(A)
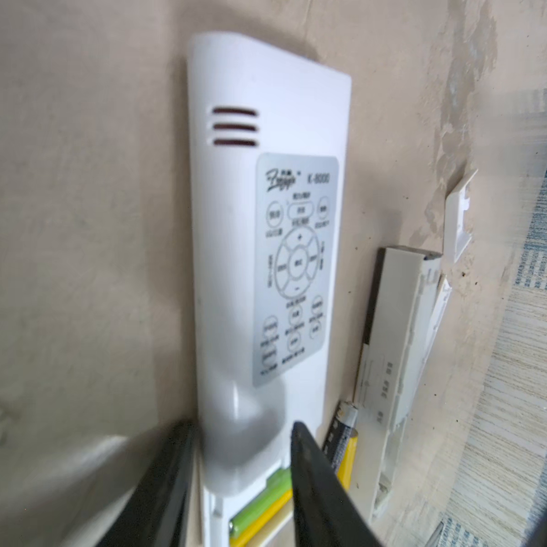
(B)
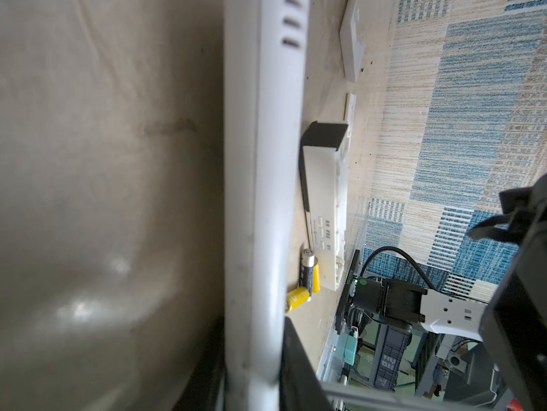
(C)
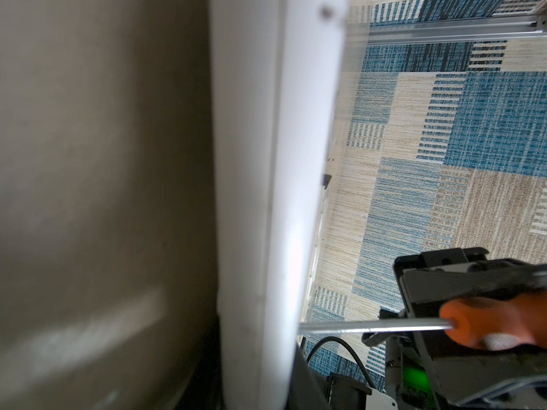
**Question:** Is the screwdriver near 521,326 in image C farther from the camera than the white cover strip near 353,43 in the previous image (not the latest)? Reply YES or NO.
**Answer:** NO

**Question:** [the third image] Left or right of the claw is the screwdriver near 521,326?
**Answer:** right

